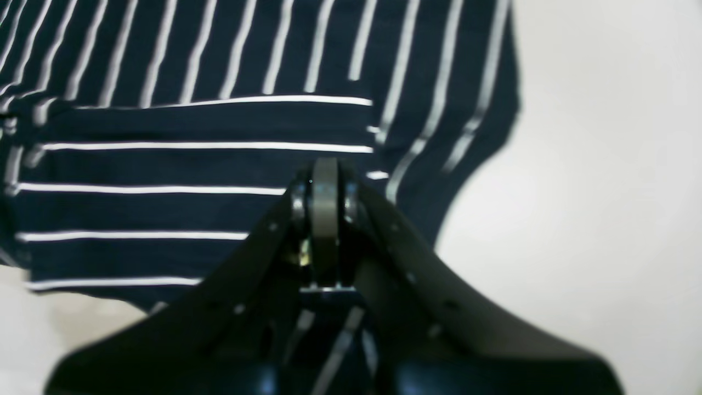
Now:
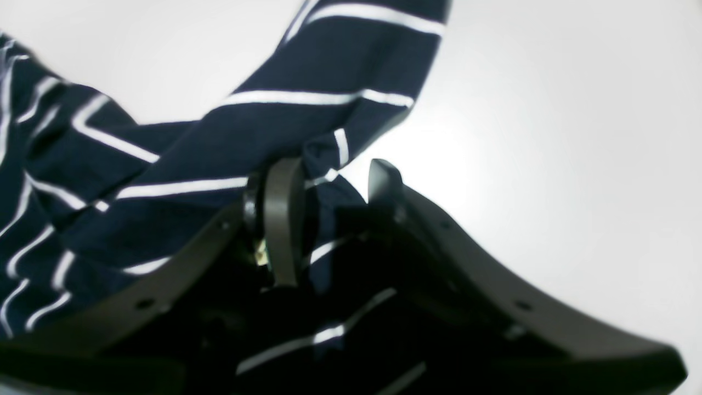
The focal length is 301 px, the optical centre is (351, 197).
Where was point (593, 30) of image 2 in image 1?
out of view
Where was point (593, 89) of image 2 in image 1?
out of view
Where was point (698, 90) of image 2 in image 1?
out of view
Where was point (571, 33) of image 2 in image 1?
out of view
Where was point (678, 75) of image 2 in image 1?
out of view
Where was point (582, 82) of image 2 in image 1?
out of view
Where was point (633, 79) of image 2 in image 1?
out of view
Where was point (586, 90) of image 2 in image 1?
out of view
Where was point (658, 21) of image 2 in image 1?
out of view
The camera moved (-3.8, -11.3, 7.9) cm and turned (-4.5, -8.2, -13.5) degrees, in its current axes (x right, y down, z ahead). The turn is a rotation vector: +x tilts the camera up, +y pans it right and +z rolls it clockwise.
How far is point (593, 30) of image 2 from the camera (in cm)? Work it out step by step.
Match in image 1: out of view, so can't triangulate
Estimated depth ~ 10.0 cm
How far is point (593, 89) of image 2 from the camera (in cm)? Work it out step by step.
Match in image 1: out of view, so can't triangulate
Estimated depth ~ 10.0 cm
